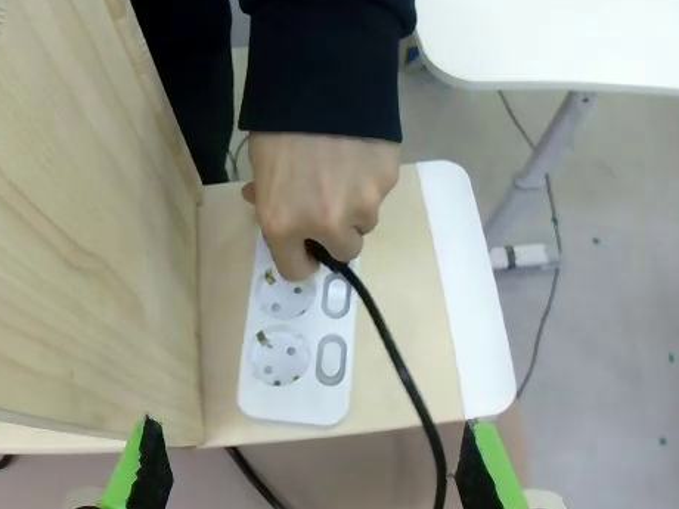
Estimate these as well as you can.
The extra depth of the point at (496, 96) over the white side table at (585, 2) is 102cm.
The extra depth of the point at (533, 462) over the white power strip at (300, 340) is 89cm.
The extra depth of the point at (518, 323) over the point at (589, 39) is 77cm.
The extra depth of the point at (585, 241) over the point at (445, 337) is 108cm.
